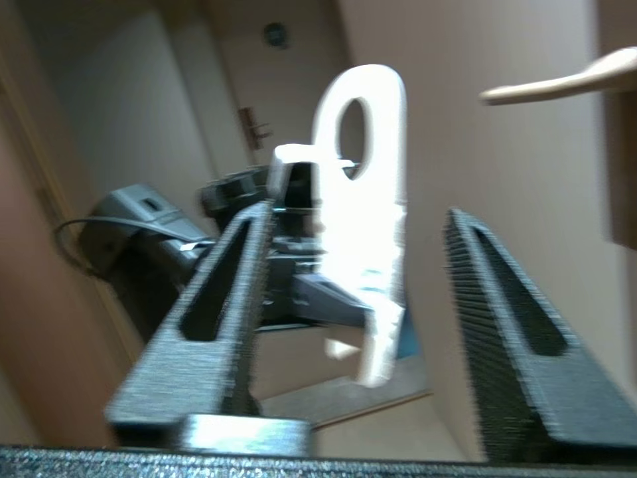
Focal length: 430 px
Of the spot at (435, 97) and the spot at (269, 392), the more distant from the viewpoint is the spot at (269, 392).
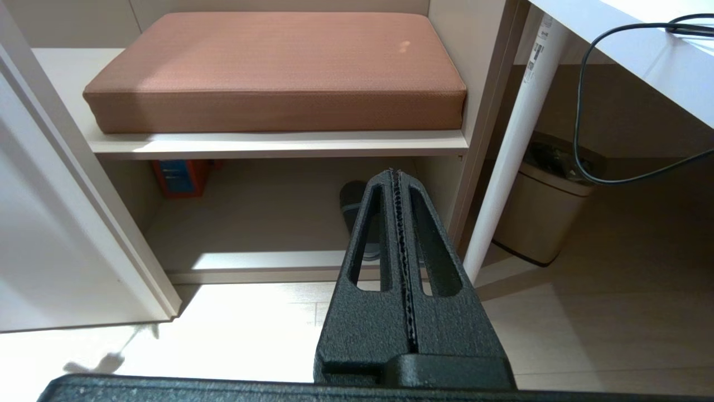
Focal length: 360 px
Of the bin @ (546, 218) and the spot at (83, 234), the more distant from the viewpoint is the bin @ (546, 218).
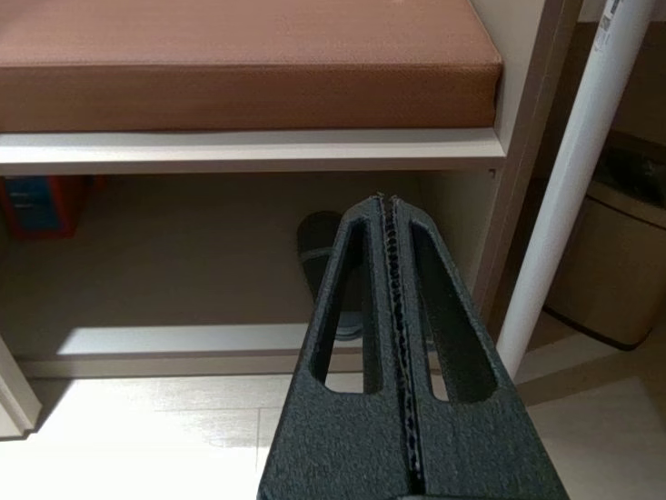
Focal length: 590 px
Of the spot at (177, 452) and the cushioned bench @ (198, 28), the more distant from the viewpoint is the spot at (177, 452).
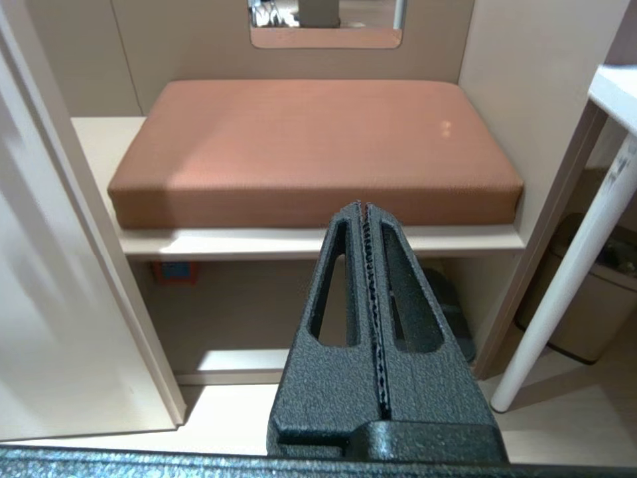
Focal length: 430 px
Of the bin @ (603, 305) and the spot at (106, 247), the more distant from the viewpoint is the bin @ (603, 305).
